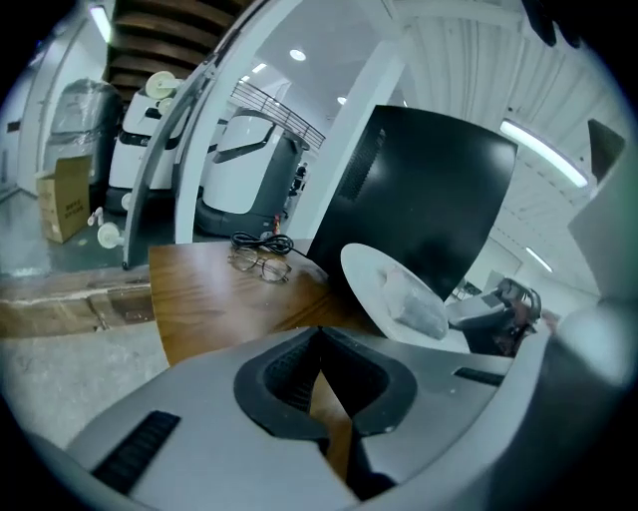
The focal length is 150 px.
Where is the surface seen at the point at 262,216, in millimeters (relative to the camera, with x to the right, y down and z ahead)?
(-536, -380, 1280)

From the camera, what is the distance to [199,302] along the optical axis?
20.0 cm

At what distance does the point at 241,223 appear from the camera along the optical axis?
117.0cm

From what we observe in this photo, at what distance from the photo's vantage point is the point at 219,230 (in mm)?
1081

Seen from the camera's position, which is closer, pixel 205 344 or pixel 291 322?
pixel 205 344

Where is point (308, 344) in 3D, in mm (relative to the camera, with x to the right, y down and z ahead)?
(-9, 54, 86)

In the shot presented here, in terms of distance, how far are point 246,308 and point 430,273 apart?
378mm

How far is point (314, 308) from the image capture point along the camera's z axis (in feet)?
1.02

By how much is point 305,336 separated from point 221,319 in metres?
0.18

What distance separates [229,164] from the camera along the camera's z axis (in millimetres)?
919

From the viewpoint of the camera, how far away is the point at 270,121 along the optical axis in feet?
2.86

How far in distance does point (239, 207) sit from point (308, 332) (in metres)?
1.28

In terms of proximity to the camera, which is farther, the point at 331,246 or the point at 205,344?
the point at 331,246

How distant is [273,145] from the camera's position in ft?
3.24

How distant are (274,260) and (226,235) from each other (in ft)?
3.29

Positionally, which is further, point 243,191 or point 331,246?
point 243,191

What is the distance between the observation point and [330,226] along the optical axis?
40.4 centimetres
